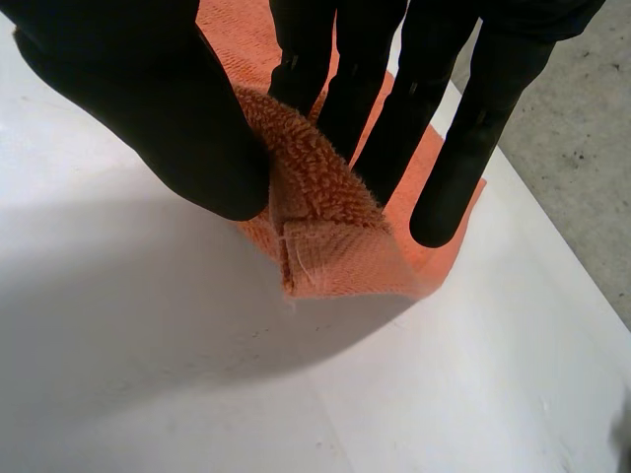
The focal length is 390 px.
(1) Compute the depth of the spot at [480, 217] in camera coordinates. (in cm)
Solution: about 38.4 centimeters
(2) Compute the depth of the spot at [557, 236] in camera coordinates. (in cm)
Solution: about 54.3 centimeters
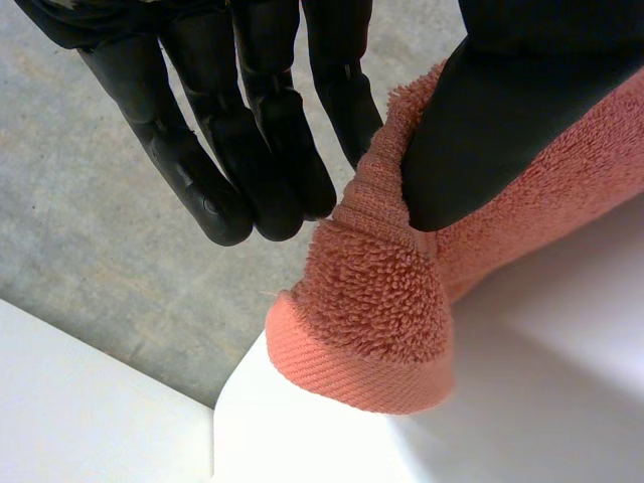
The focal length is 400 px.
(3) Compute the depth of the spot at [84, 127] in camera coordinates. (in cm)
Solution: about 49.7 centimeters
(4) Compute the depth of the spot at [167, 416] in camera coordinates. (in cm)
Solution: about 50.9 centimeters
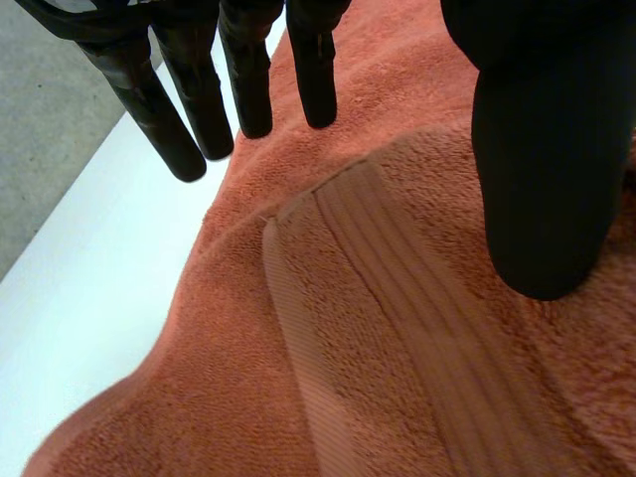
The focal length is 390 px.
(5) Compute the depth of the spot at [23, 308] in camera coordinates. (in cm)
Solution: about 39.7 centimeters
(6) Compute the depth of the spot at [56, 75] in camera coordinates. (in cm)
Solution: about 46.8 centimeters
